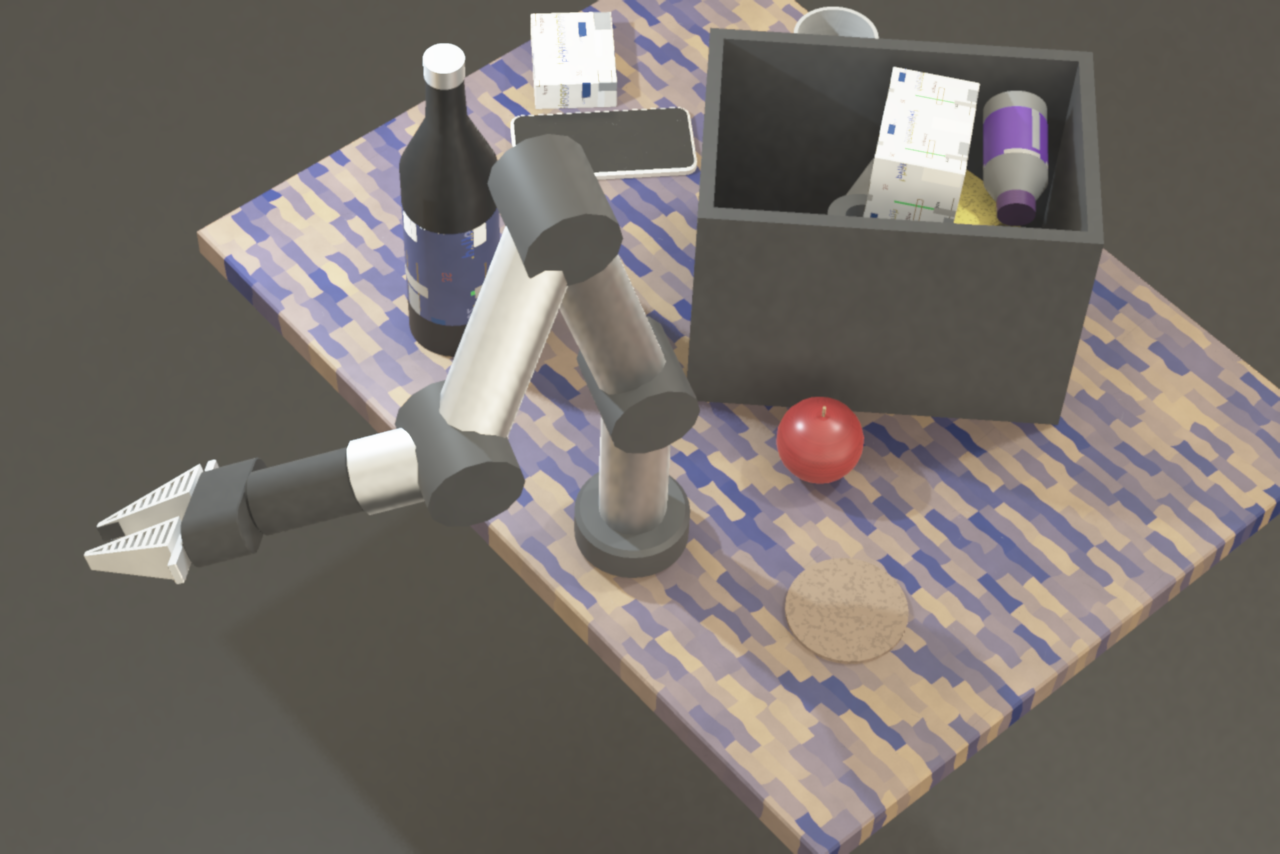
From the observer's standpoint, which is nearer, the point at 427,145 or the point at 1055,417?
the point at 427,145

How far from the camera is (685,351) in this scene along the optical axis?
2163mm

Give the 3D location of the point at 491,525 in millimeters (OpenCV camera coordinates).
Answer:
(-115, 76, 2053)

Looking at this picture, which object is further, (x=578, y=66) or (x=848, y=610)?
(x=578, y=66)

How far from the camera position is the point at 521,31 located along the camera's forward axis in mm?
3433

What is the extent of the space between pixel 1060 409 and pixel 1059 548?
123mm

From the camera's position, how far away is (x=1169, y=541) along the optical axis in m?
2.06

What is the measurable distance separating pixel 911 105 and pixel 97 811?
122.0cm

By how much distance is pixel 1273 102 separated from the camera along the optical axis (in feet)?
11.13

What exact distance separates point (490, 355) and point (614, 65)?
25.81 inches

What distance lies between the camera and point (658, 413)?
187.5 centimetres

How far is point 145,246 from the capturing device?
3.19 m

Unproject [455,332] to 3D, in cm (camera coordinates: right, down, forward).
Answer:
(-14.8, -7.6, 212.8)

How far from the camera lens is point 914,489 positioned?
2.08 metres

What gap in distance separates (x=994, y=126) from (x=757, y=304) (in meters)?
0.23

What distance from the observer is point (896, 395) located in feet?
6.92

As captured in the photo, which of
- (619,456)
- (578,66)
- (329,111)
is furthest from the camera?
(329,111)

